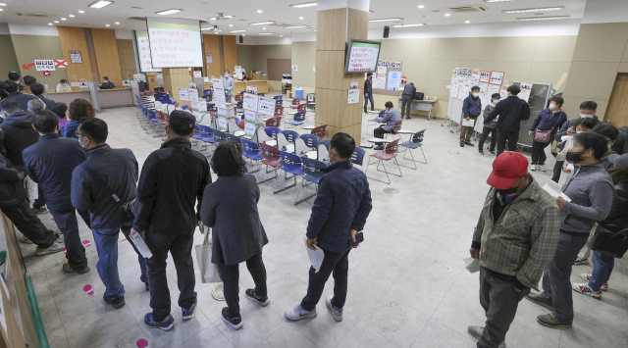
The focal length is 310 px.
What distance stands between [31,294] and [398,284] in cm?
345

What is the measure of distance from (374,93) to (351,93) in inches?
344

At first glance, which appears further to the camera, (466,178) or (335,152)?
(466,178)

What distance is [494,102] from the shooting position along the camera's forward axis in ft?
28.3

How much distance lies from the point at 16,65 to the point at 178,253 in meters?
18.4

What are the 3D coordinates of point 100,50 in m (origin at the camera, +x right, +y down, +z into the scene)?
(-10.50, -6.08, 15.17)

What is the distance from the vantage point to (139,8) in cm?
890

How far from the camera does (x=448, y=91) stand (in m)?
12.7

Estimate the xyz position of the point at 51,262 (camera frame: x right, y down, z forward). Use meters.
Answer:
(-3.08, 1.04, 3.62)

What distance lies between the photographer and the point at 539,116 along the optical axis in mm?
6414

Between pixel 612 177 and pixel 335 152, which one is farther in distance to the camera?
pixel 612 177

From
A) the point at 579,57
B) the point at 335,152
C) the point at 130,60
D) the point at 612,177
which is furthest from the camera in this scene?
the point at 130,60

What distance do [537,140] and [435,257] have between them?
457 cm

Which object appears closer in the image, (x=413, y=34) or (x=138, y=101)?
(x=138, y=101)

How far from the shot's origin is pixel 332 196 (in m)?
2.25

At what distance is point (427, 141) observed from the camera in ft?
31.2

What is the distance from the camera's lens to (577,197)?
2.40 meters

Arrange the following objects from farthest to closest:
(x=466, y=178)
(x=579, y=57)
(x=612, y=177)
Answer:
(x=579, y=57) > (x=466, y=178) > (x=612, y=177)

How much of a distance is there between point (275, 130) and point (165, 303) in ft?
14.4

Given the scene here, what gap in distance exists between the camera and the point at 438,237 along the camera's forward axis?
4301 millimetres

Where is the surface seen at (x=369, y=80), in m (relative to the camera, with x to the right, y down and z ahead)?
(2.38, -4.01, 13.25)

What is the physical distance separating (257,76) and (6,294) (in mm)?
22274

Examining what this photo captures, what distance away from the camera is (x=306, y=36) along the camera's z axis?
58.3ft
